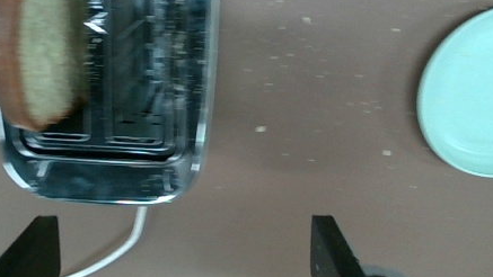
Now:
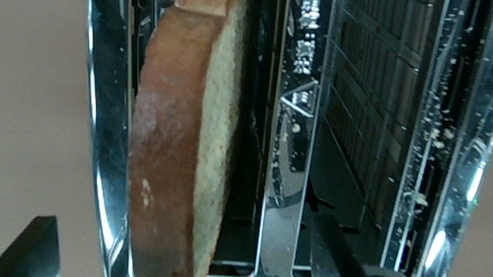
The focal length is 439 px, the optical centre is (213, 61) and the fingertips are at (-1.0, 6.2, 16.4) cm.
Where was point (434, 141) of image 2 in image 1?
[173, 47]
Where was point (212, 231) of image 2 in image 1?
[50, 98]
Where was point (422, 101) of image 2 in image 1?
[163, 25]
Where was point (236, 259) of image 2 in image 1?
[78, 132]
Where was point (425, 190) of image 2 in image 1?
[178, 81]
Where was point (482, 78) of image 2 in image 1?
[189, 9]
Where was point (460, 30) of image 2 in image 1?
out of view
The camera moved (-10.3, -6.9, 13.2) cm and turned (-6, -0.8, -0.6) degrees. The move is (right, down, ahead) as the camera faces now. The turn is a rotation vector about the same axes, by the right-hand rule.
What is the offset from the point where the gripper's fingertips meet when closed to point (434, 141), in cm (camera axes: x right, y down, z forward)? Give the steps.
In image 1: (173, 47)
Lens distortion: small
With the camera's turn undone = (173, 47) rotated by (6, 0.8, 0.6) degrees = (179, 0)
Shift in x = 179 - 434 = -255 px
Pixels from centre = 179 - 213 = -34 px
Depth = (focal length * move right - pixels from centre * move ahead) / shift = (439 * (-10.3) - (-34) * 13.2) / (-255) = (-4521.7 - (-448.8)) / (-255) = -4072.9 / (-255) = 16.0 cm
Right of the camera = (x - centre x) * depth / focal length = (434 - 213) * 16.0 / 439 = 8.1 cm
Down from the camera = (y - centre y) * depth / focal length = (141 - 61) * 16.0 / 439 = 2.9 cm
Offset = (right, down, depth) - fingertips = (8.1, 2.9, 16.0) - (-1.0, 6.2, 16.4) = (9.1, -3.3, -0.4) cm
Between the fingers? no
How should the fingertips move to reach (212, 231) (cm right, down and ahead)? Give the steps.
In image 1: (50, 98)
Lens distortion: small
With the camera's turn undone = (50, 98) rotated by (6, 0.8, 0.6) degrees = (57, 50)
Shift in y = 50 - 231 = -181 px
Pixels from centre = 50 - 61 = -11 px
Depth = (focal length * move down - pixels from centre * move ahead) / shift = (439 * (-6.9) - (-11) * 13.2) / (-181) = (-3029.1 - (-145.2)) / (-181) = -2883.9 / (-181) = 15.9 cm
Right of the camera = (x - centre x) * depth / focal length = (212 - 213) * 15.9 / 439 = 0.0 cm
Down from the camera = (y - centre y) * depth / focal length = (231 - 61) * 15.9 / 439 = 6.2 cm
Offset = (right, down, depth) - fingertips = (0.0, 6.2, 15.9) - (-1.0, 6.2, 16.4) = (1.0, 0.0, -0.5) cm
Between the fingers? yes
